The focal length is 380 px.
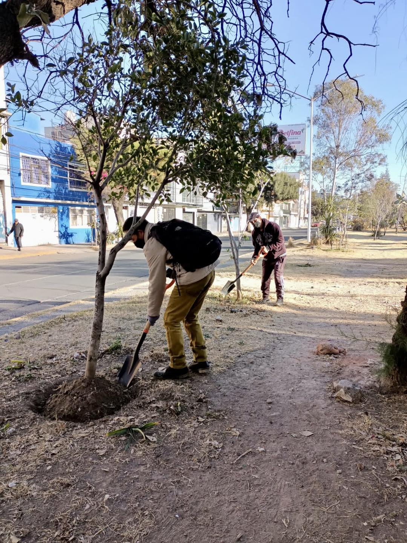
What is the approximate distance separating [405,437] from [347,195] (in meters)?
26.3

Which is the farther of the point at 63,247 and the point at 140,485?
the point at 63,247

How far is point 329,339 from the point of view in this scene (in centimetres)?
518

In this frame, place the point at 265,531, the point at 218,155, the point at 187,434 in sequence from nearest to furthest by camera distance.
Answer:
the point at 265,531
the point at 187,434
the point at 218,155

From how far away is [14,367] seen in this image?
3951 millimetres

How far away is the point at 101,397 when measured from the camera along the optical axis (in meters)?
3.26

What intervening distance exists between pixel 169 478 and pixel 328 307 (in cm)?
563

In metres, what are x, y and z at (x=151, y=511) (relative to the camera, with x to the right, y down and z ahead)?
(-0.28, 1.31, 2.08)

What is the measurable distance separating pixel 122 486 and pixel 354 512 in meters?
1.32

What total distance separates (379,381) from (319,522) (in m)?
1.82

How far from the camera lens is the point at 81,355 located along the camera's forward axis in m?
4.33

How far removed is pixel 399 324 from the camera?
325 cm

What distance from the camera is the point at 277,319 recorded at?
20.8ft

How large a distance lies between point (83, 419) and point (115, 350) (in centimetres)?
144

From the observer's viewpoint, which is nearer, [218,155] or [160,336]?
[218,155]

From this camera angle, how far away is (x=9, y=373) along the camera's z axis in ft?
12.6

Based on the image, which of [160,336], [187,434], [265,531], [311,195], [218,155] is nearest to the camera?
[265,531]

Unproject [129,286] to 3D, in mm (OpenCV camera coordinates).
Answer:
(-1959, 386, 10156)

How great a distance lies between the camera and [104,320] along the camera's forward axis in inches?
240

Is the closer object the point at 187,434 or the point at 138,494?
the point at 138,494

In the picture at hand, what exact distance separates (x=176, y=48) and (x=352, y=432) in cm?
315

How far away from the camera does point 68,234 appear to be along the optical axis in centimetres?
2669

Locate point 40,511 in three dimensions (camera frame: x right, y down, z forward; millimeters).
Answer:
(-884, 1300, 2066)
